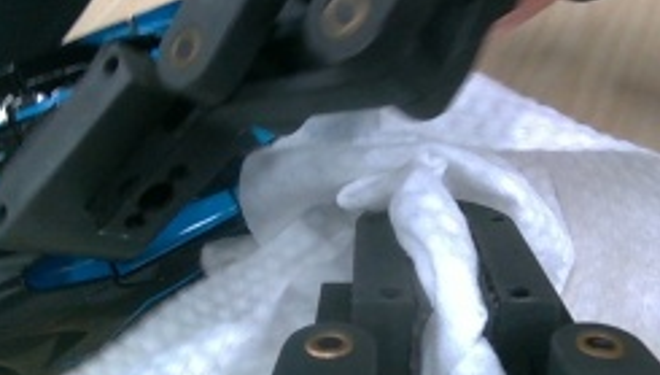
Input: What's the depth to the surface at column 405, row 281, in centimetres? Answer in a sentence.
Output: The camera is separated from the surface at column 405, row 281 by 7.6 centimetres.
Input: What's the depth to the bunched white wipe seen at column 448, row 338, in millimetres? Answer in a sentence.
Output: In this image, the depth of the bunched white wipe seen at column 448, row 338 is roughly 72 millimetres.
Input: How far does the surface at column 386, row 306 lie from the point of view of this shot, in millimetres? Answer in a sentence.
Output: The z-distance from the camera to the surface at column 386, row 306 is 71 millimetres.
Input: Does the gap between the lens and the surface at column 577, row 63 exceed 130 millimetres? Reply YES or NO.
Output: YES
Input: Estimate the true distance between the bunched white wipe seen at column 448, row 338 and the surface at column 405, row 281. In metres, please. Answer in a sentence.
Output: The straight-line distance between the bunched white wipe seen at column 448, row 338 and the surface at column 405, row 281 is 0.009 metres.
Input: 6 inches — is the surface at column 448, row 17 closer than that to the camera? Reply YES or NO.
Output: YES
